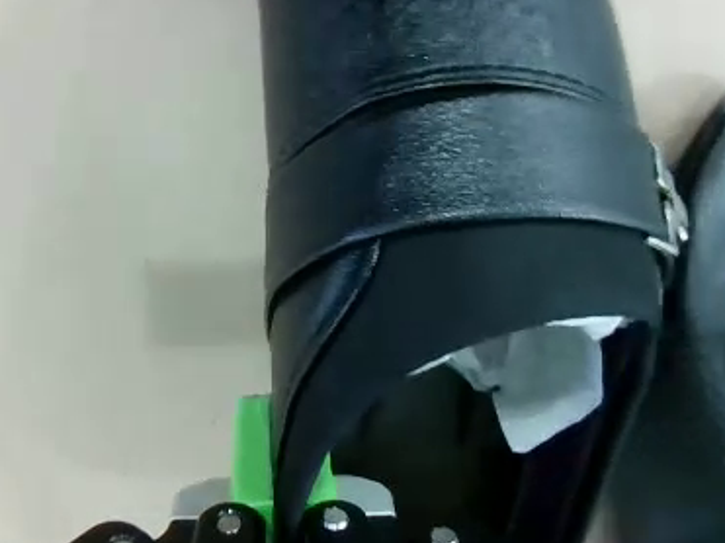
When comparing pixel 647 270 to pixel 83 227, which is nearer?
pixel 647 270

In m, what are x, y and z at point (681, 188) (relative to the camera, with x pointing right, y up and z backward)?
(0.105, 0.026, -0.216)

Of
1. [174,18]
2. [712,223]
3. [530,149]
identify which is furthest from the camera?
[712,223]

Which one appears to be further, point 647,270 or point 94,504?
point 94,504

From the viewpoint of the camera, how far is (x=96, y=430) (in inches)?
8.82

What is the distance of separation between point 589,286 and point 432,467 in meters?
0.066

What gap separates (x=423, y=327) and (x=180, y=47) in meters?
0.129

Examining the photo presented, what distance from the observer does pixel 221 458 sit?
234mm

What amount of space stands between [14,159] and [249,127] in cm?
7.1

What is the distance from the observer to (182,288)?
21.2 cm

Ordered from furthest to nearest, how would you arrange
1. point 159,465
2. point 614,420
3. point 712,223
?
1. point 159,465
2. point 712,223
3. point 614,420

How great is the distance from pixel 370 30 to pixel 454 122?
0.021 m

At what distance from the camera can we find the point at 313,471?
4.17 inches

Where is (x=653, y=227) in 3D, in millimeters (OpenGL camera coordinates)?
(46, 6, -105)

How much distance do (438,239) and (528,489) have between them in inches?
2.73

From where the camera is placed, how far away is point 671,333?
21.3cm

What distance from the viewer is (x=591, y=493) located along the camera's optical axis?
134 millimetres

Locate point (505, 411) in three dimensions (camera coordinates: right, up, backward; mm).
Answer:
(28, -27, -137)

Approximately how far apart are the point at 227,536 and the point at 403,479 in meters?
0.055

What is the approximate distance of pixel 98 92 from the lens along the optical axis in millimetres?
188

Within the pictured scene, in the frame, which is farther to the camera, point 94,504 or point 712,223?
point 94,504

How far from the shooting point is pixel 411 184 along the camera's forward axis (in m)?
0.098

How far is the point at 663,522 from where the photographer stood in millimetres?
214
